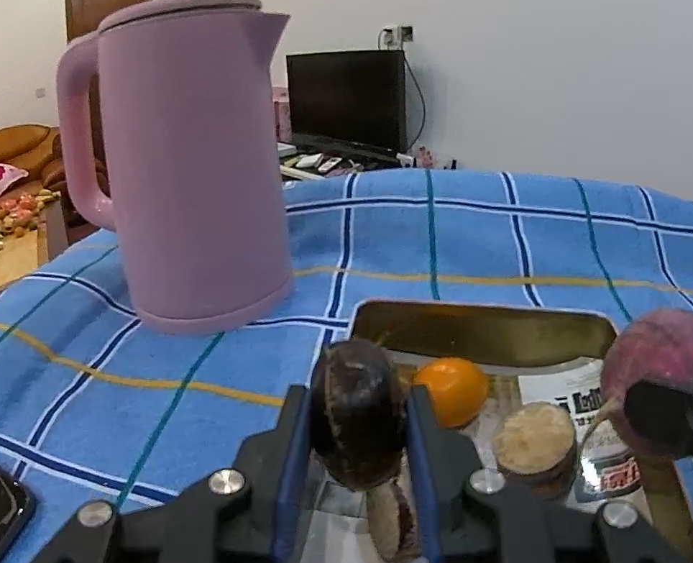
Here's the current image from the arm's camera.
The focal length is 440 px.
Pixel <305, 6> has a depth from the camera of 2.03 m.
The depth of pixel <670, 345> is 0.10 m.
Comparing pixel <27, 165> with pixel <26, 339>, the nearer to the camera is pixel <26, 339>.
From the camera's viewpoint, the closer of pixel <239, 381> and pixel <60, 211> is pixel <239, 381>.
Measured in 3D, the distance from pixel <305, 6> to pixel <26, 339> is 2.34 m.
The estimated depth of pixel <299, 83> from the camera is 2.06 m.
